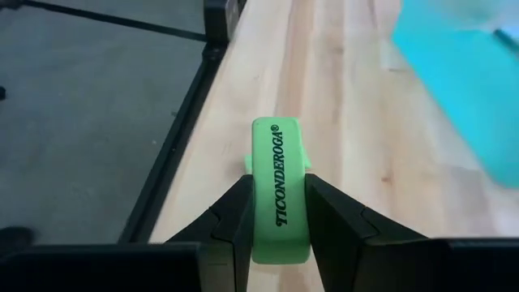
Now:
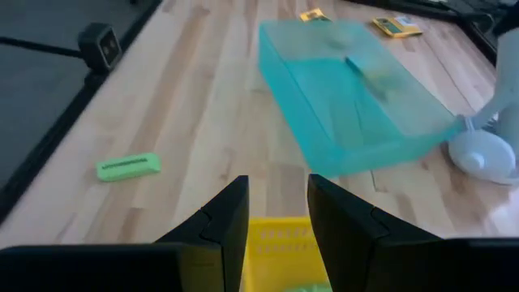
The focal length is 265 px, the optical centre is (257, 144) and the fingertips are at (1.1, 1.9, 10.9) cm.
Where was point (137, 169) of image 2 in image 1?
[285, 165]
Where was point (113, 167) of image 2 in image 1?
[258, 160]
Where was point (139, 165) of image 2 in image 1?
[287, 160]
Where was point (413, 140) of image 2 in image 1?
out of view
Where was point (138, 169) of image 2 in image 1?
[286, 165]
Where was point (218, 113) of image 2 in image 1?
[359, 97]
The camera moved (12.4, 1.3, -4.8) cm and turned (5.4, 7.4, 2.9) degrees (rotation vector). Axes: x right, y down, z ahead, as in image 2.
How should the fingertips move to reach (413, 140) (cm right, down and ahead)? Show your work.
In image 1: out of view, so can't triangulate
Depth by eye ≈ 29.4 cm
Right of the camera = (x − centre x) × depth ÷ focal length = (413 − 257) × 29.4 ÷ 265 = 17.3 cm
Down from the camera = (y − centre y) × depth ÷ focal length = (140 − 144) × 29.4 ÷ 265 = -0.4 cm
From the fingertips = (right, down, depth) − fingertips = (17.3, -0.4, 29.4) − (1.1, 1.9, 10.9) = (16.2, -2.3, 18.5) cm
If I closed now, would that point be between the fingertips? no
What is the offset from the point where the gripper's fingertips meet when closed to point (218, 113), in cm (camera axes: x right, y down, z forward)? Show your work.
In image 1: (359, 97)
Lens distortion: small
Corrected for the turn = (359, 97) rotated by (-5.4, -7.4, -2.9) degrees = (319, 120)
Parallax in x = 319 − 218 = 101 px
Pixels from centre = 319 − 257 = 62 px
Depth = (focal length × move right − pixels from centre × move ahead) ÷ parallax = (265 × 12.4 − 62 × (-4.8)) ÷ 101 = (3286 − (-297.6)) ÷ 101 = 3583.6 ÷ 101 = 35.5 cm
Right of the camera = (x − centre x) × depth ÷ focal length = (218 − 257) × 35.5 ÷ 265 = -5.2 cm
Down from the camera = (y − centre y) × depth ÷ focal length = (113 − 144) × 35.5 ÷ 265 = -4.2 cm
From the fingertips = (right, down, depth) − fingertips = (-5.2, -4.2, 35.5) − (1.1, 1.9, 10.9) = (-6.3, -6.1, 24.6) cm
If I closed now, would that point be between the fingertips? no
